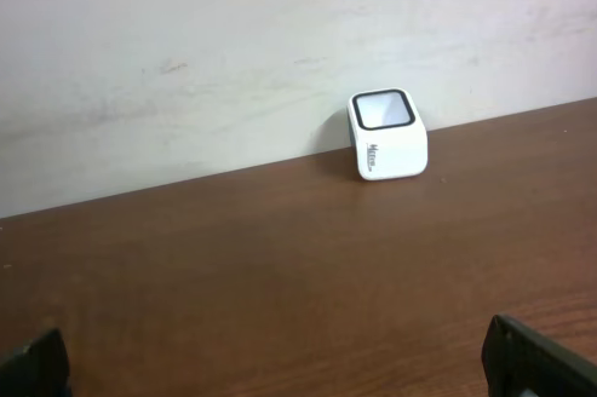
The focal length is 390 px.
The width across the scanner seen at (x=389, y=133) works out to 9 cm.
